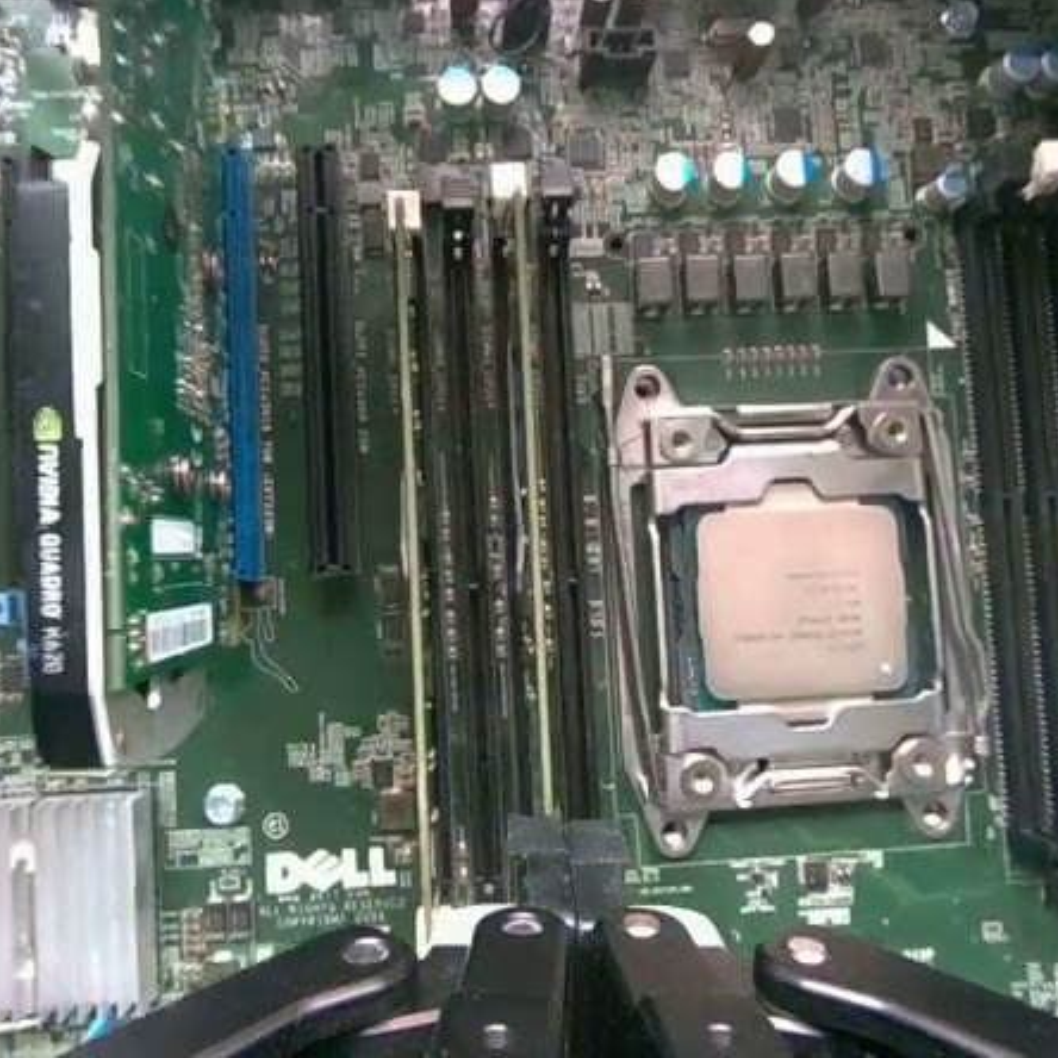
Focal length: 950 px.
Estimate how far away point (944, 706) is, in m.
0.20
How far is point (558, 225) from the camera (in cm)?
19.5
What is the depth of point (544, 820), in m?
0.15
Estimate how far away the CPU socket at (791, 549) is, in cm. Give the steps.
True size ≈ 8.4 cm
Edge pixels: (781, 405), (810, 804)
Size in pixels = √((810 − 781)² + (804 − 405)²) = 400 px
Depth = focal length × true size ÷ size in pixels = 950 × 8.4 ÷ 400 = 19.9 cm
